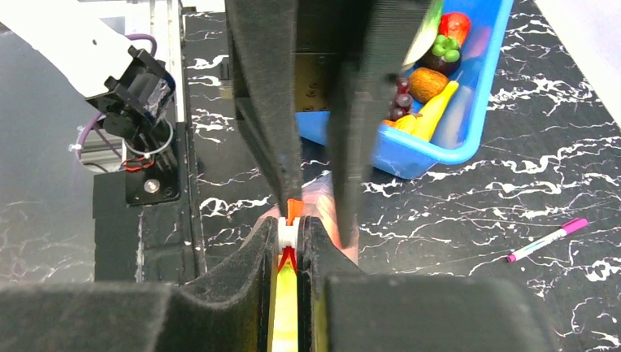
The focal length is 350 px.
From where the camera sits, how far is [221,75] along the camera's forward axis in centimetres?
57.4

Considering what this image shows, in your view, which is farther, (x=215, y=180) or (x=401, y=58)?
(x=215, y=180)

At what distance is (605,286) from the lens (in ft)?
1.537

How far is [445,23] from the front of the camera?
0.596 metres

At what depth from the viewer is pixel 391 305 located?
32 mm

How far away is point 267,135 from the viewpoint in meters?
0.141

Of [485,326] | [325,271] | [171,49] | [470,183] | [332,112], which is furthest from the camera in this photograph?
[171,49]

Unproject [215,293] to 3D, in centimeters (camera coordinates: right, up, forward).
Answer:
(-1.9, -2.4, 7.1)

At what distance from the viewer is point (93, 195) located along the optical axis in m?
0.465

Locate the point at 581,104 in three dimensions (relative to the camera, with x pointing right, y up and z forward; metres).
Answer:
(0.474, 0.125, 0.613)

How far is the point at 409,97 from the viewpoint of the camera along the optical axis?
49.3 cm

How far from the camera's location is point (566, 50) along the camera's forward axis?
0.671 meters

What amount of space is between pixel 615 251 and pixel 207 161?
593 millimetres

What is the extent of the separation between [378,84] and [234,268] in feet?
0.301

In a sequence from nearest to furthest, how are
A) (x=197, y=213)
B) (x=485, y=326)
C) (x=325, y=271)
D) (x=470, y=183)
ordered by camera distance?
(x=485, y=326), (x=325, y=271), (x=197, y=213), (x=470, y=183)

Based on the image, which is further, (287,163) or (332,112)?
(332,112)

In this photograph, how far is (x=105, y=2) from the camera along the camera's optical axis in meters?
0.631

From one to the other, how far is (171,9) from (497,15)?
54.0cm

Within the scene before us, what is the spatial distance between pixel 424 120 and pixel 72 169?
1.650ft

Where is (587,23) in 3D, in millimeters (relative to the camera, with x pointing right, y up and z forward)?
(517, 286, 658)

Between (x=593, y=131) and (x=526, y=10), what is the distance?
293 millimetres

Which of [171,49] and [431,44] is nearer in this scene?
[431,44]

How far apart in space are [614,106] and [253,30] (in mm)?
743
